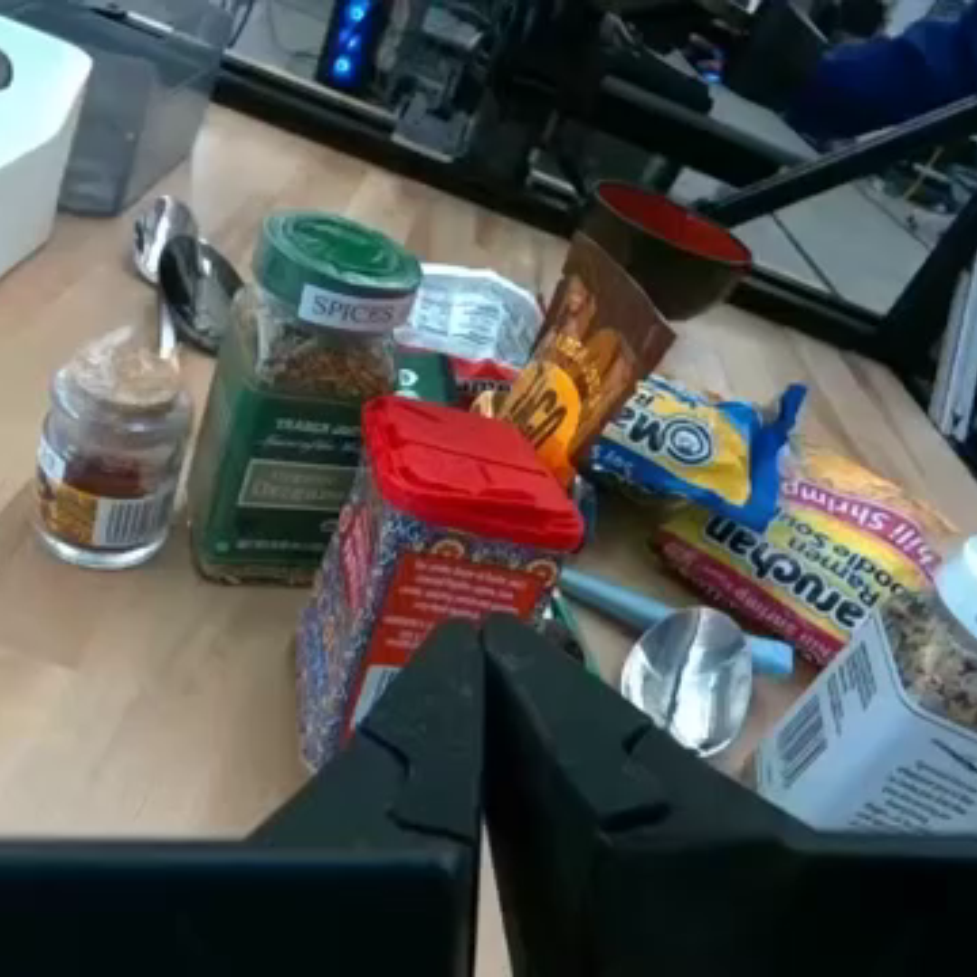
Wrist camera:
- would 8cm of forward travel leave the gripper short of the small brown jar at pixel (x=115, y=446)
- yes
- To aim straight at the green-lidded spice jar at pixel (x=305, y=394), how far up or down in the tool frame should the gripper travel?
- 0.2cm up
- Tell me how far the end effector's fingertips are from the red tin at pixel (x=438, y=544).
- 7.2cm
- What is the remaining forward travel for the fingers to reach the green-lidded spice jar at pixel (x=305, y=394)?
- 12.8cm
